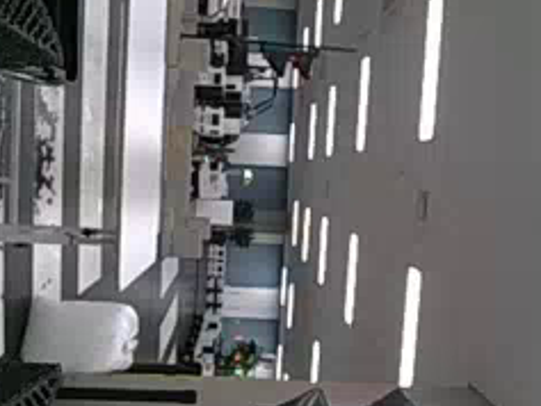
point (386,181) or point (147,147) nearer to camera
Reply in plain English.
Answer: Checking point (386,181) against point (147,147), the one with less depth is point (147,147).
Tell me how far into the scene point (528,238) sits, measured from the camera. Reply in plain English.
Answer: In camera coordinates, point (528,238) has a depth of 2.84 m.
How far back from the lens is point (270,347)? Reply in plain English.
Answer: Point (270,347) is at a depth of 10.66 m.
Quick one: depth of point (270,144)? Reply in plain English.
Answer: From where the picture was taken, point (270,144) is about 10.46 m away.
